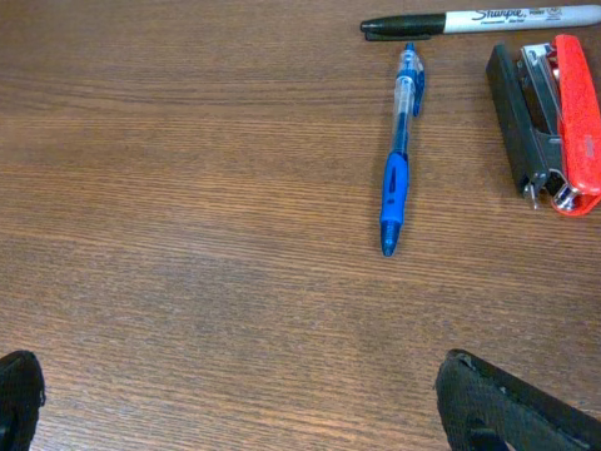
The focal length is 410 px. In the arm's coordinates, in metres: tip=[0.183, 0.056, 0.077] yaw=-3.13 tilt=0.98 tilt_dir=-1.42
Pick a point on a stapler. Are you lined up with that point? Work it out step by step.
Stapler: pixel (540, 82)
Going straight down, the gripper lands at: (284, 409)
Gap right in the picture ≈ 0.140 m
Gap up in the picture ≈ 0.150 m
Picture right, in the arm's axes = (cos(yaw), sin(yaw)) = (cos(-3.13), sin(-3.13)) = (-1.000, -0.012)
Picture up, in the arm's axes = (-sin(yaw), cos(yaw)) = (0.012, -1.000)
Move = gap right × picture right + gap up × picture up = 0.140 × (-1.000, -0.012) + 0.150 × (0.012, -1.000) = (-0.138, -0.152) m
New position = tip + move = (0.183, 0.056) + (-0.138, -0.152) = (0.045, -0.096) m
Distance to move = √((-0.138)² + (-0.152)²) = 0.205 m
Lined up (within 0.02 m)? 0.205 ≥ 0.02, so no
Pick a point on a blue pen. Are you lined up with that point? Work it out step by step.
Blue pen: pixel (410, 85)
Going straight down, the gripper lands at: (284, 409)
Gap right in the picture ≈ 0.080 m
Gap up in the picture ≈ 0.169 m
Picture right, in the arm's axes = (cos(yaw), sin(yaw)) = (cos(-3.13), sin(-3.13)) = (-1.000, -0.012)
Picture up, in the arm's axes = (-sin(yaw), cos(yaw)) = (0.012, -1.000)
Move = gap right × picture right + gap up × picture up = 0.080 × (-1.000, -0.012) + 0.169 × (0.012, -1.000) = (-0.078, -0.170) m
New position = tip + move = (0.183, 0.056) + (-0.078, -0.170) = (0.105, -0.114) m
Distance to move = √((-0.078)² + (-0.170)²) = 0.187 m
Lined up (within 0.02 m)? 0.187 ≥ 0.02, so no
